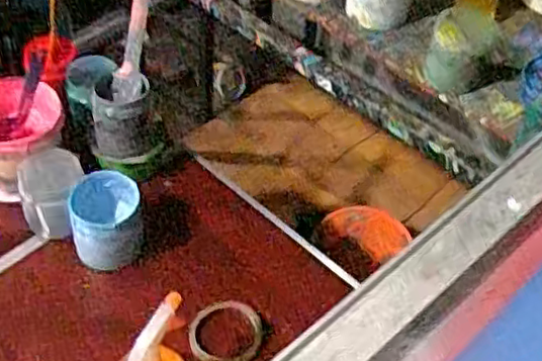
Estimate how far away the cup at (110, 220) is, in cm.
88.0
